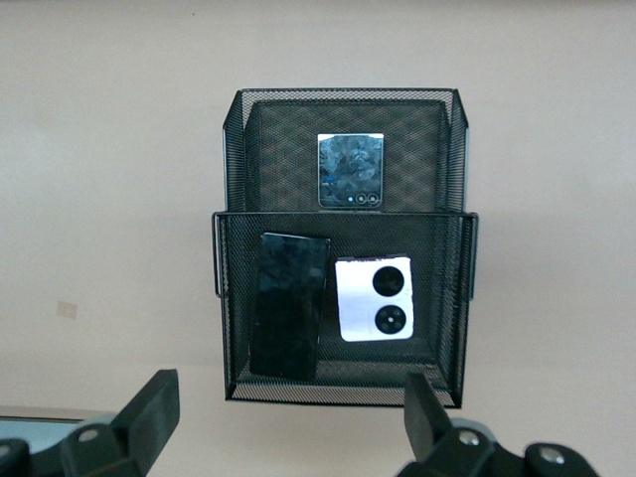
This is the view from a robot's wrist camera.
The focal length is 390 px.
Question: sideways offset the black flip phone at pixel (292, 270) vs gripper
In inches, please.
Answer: 0.6 inches left

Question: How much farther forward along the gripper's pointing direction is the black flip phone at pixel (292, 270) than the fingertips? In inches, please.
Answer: 9.2 inches

